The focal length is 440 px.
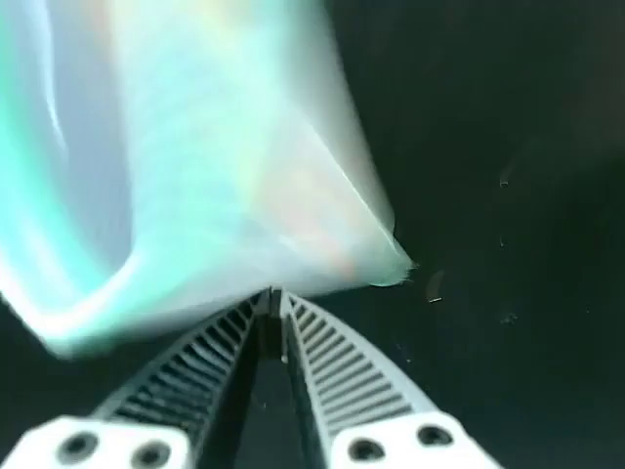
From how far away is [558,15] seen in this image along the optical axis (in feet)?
0.79

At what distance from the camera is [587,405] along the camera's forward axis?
23.5 cm

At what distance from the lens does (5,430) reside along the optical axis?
385mm

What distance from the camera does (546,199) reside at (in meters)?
0.24

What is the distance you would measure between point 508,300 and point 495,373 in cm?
4.2

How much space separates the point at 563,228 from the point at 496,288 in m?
0.05

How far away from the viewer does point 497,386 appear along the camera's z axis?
9.86 inches

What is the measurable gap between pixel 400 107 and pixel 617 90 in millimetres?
113

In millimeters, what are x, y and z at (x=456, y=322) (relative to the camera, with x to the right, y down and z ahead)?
(85, 52, 260)

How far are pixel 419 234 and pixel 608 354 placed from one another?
0.379ft

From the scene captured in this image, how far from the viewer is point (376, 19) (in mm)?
276

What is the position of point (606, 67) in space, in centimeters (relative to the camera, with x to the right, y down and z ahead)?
(15.5, -8.7, 23.2)

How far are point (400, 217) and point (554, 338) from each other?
0.349 feet

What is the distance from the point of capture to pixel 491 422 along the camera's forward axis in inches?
9.90

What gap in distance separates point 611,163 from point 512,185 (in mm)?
49

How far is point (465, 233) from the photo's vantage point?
0.852ft

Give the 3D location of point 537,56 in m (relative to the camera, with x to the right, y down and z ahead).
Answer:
(0.124, -0.098, 0.244)

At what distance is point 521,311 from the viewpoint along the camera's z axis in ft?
0.81
